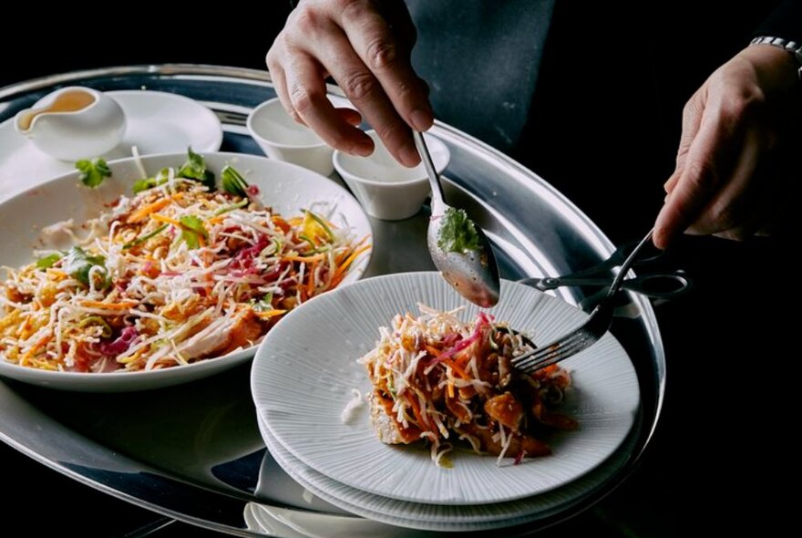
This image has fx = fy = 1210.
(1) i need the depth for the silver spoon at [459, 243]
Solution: Maybe 0.811 m.
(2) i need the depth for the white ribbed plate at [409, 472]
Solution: Maybe 0.712 m.
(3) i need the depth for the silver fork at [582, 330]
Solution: Maybe 0.751 m.
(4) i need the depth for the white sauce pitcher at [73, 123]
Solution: Maybe 1.049 m.
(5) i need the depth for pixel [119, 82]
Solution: Maybe 1.234 m.
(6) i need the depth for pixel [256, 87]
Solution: Maybe 1.216 m.
